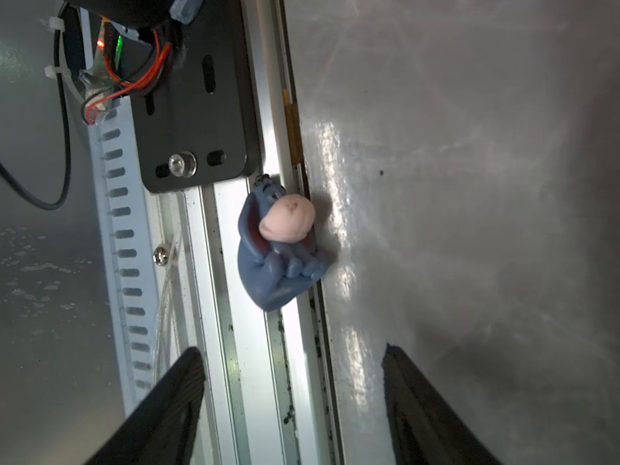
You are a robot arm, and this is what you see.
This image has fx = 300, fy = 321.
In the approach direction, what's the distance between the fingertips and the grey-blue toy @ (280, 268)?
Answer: 2.0 centimeters along the approach axis.
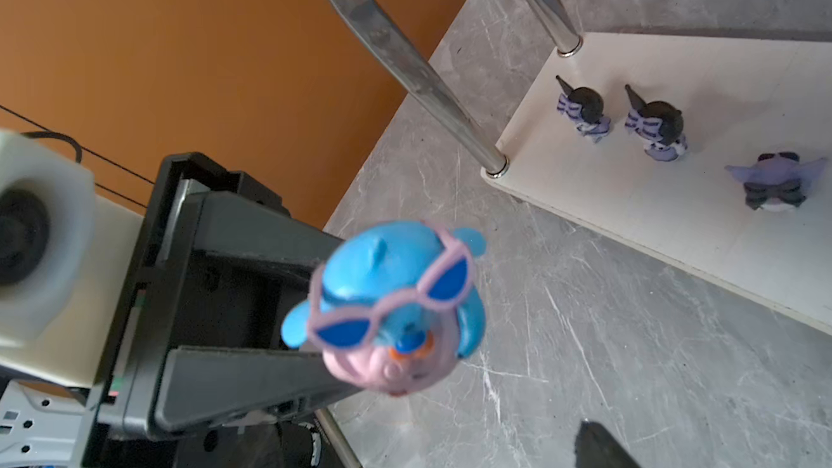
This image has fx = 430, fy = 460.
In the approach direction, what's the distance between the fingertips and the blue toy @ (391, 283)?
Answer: 0.7 centimeters along the approach axis.
